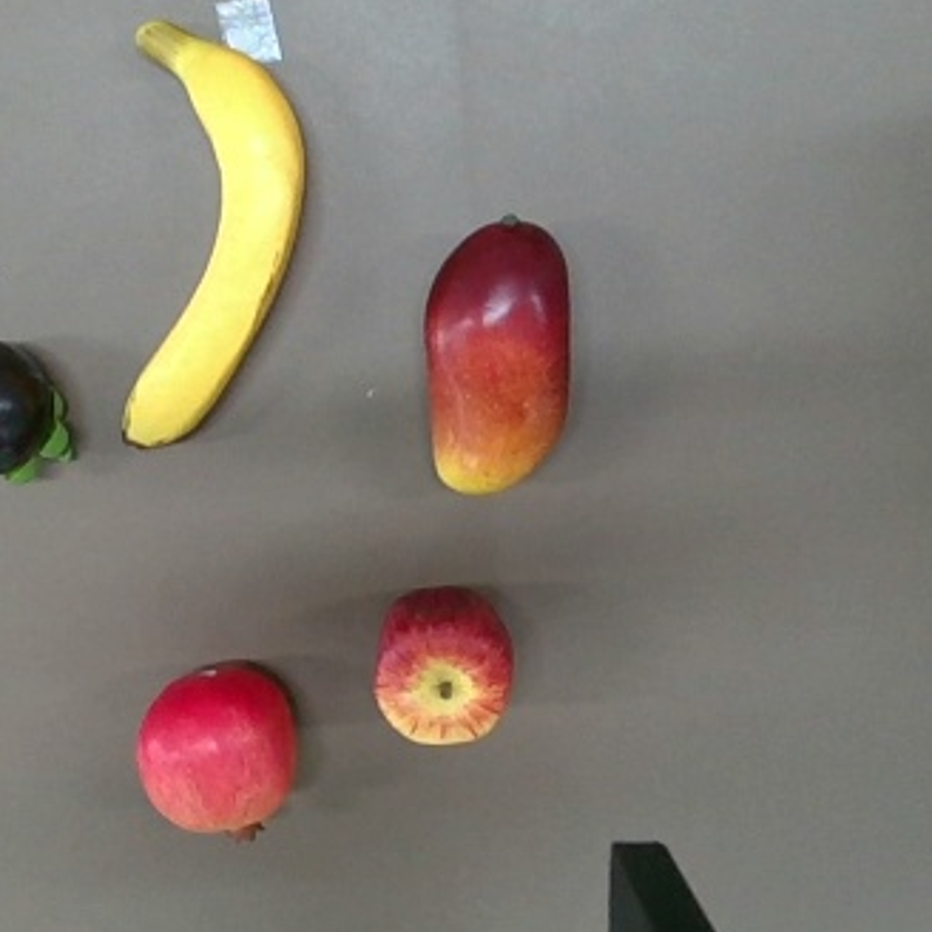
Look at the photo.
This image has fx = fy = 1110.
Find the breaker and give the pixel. No breaker in view, so I can't say.
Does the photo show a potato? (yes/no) no
Point to the banana. 223,231
Where in the image can you see an apple? 447,666
